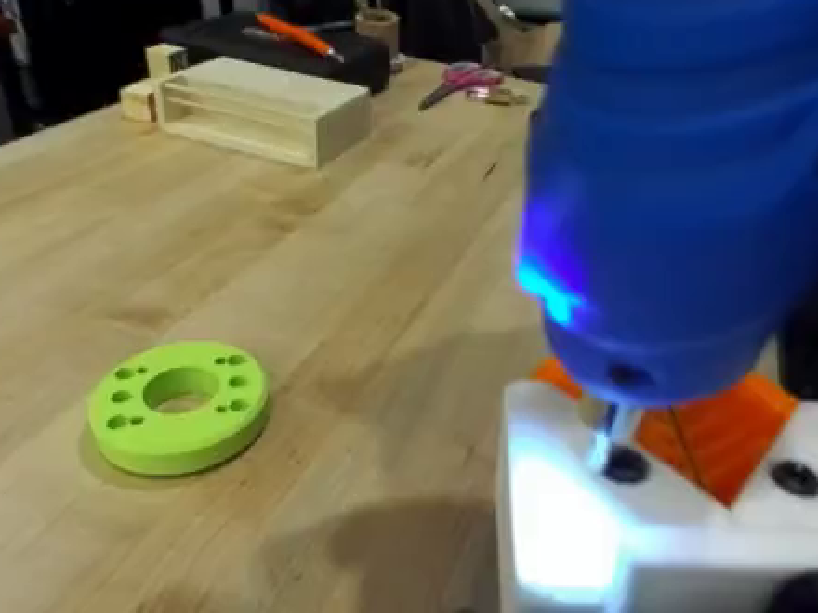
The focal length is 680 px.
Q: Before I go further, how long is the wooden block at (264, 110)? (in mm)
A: 218 millimeters.
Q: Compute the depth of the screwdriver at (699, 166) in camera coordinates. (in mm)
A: 75 millimeters.
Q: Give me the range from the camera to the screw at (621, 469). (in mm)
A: 117 millimeters.
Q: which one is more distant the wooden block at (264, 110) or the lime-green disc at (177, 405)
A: The wooden block.
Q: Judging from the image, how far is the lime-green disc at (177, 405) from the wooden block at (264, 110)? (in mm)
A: 378 millimeters.
